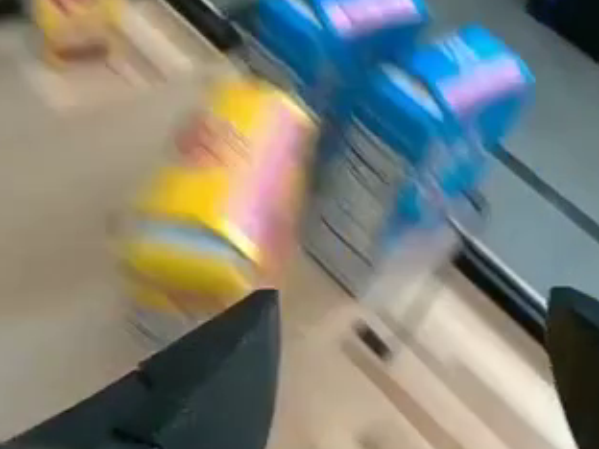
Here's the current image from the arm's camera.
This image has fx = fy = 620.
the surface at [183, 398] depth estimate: 7cm
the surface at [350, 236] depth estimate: 29cm
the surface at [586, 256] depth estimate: 189cm
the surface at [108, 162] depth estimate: 35cm
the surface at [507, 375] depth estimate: 49cm
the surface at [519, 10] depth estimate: 282cm
